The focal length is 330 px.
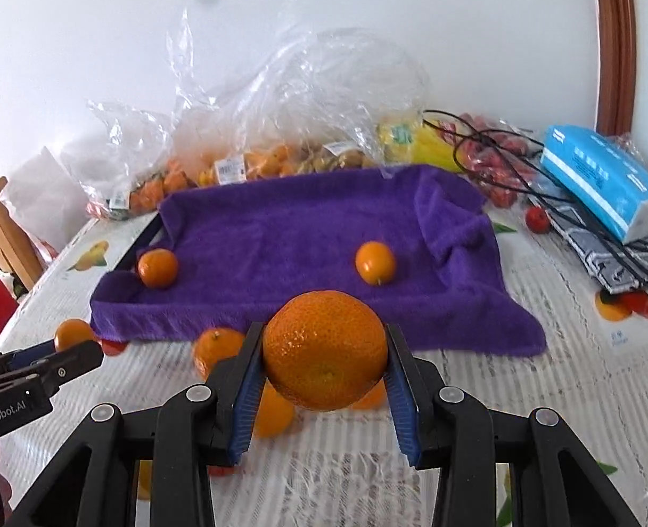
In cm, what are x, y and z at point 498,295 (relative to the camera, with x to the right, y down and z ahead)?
(11.5, 2.2, 19.5)

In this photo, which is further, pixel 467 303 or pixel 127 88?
pixel 127 88

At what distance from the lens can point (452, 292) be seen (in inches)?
7.89

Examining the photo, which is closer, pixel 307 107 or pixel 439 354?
pixel 439 354

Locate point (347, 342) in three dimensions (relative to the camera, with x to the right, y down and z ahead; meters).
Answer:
(0.007, 0.024, 0.095)

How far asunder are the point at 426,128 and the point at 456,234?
0.24 meters

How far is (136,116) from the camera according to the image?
13.09 inches

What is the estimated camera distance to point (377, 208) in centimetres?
35.4

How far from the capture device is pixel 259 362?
0.10 metres

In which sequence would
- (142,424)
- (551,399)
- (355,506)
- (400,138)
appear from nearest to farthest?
(142,424)
(355,506)
(551,399)
(400,138)

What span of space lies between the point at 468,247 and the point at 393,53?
179 millimetres

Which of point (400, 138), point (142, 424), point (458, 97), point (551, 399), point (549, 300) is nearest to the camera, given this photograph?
point (142, 424)

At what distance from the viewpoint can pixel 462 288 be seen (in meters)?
0.20

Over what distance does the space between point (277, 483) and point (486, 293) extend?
17.3 centimetres

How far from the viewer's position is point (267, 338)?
0.336ft

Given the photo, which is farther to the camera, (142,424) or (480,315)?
(480,315)

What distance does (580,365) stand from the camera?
6.70 inches

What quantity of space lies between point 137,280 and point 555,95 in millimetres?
676

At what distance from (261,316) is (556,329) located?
0.716 ft

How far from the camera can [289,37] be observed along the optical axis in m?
0.35

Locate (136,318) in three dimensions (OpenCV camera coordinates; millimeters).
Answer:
(-155, 47, 238)

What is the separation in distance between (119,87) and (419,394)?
2.228 ft

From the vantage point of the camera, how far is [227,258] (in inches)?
12.78
